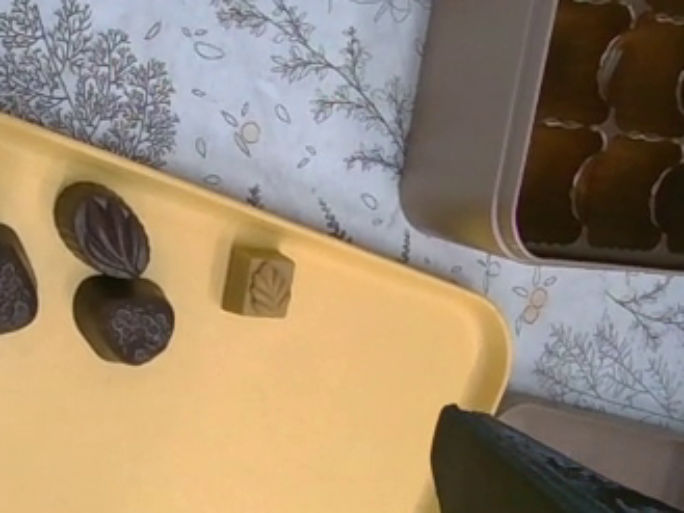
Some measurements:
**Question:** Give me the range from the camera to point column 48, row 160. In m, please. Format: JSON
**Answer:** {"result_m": 0.276}

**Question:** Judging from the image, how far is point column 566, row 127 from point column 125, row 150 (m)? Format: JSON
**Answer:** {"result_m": 0.158}

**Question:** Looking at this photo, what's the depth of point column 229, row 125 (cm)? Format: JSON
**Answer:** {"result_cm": 31.2}

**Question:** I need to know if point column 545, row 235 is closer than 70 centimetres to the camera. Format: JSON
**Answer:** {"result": true}

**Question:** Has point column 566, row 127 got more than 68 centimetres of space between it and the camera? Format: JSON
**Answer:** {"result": false}

